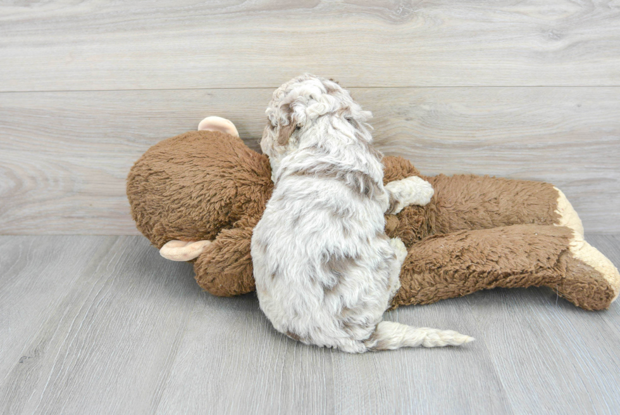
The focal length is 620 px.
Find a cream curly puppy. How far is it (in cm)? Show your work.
Location: (331, 225)
Endpoints: (305, 75), (358, 352)
Size in pixels = √((358 − 305)² + (352 − 75)²) = 282 px
True size ≈ 27.0 cm
Depth = focal length × true size ÷ size in pixels = 620 × 27.0 ÷ 282 = 59.4 cm
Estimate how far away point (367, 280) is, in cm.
58.4
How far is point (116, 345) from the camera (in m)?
0.620
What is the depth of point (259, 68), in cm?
69.3
